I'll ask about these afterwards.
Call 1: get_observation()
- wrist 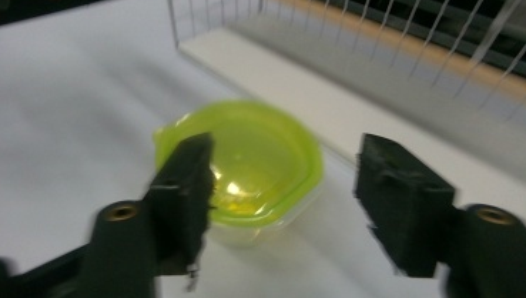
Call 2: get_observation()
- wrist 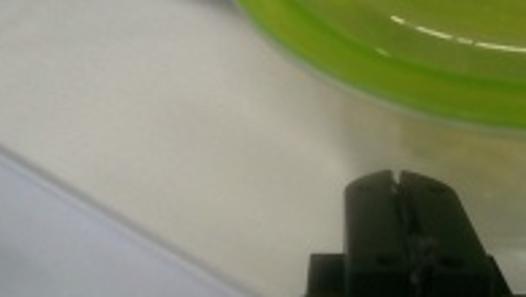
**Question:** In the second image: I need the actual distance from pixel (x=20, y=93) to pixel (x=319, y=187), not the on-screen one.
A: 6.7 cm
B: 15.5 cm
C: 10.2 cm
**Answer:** C

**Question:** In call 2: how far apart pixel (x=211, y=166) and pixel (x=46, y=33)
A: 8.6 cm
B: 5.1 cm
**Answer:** A

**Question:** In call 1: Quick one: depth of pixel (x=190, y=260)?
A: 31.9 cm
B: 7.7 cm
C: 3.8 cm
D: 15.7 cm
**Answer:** B

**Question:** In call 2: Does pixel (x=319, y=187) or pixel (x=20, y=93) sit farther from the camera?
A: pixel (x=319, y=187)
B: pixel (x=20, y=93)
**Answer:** B

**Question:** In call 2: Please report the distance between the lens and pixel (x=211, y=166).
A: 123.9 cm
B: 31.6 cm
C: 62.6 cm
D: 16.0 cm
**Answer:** D

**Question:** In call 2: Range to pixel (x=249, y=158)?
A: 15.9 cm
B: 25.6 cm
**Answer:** A

